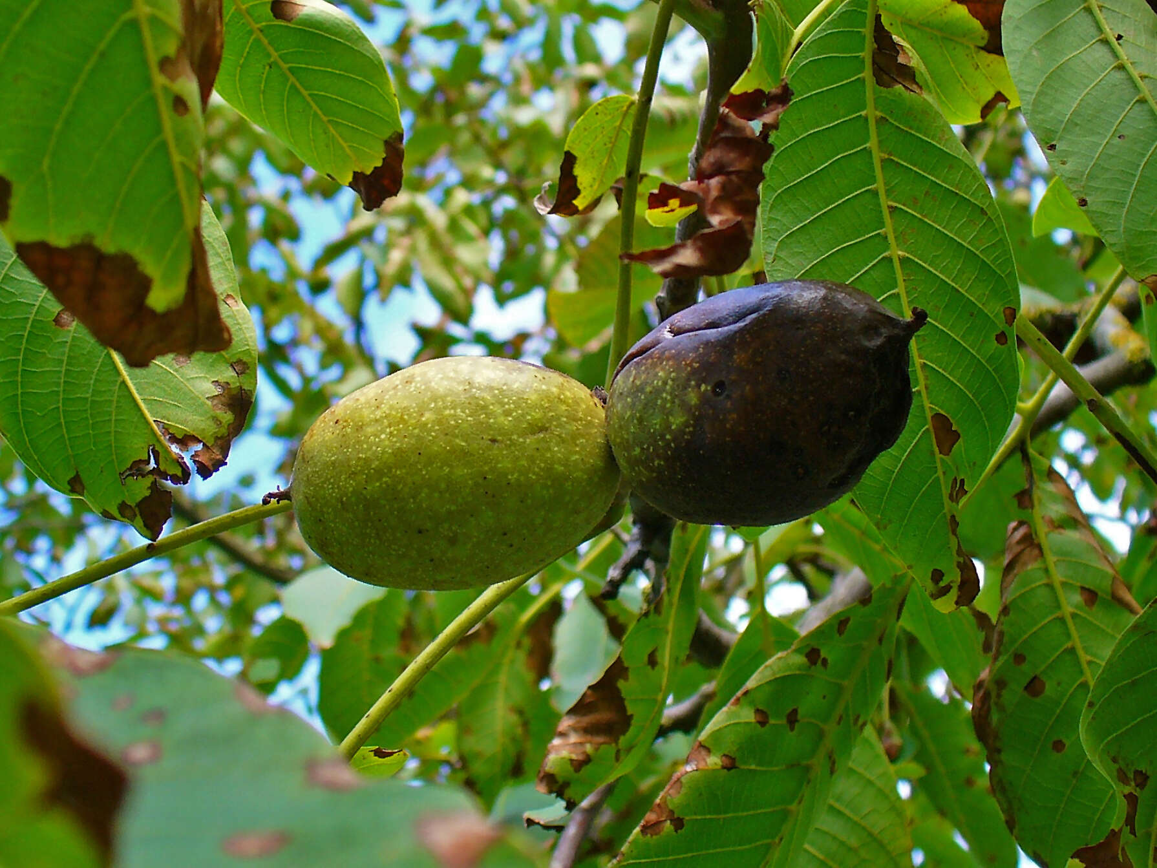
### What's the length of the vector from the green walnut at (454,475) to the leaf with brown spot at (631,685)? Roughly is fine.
0.08 m.

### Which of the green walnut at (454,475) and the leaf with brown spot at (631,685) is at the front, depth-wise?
The green walnut.

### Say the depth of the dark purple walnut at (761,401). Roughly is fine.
0.24 m.

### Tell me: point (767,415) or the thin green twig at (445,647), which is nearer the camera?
Point (767,415).

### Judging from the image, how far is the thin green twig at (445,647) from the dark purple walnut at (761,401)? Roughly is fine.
0.08 m.

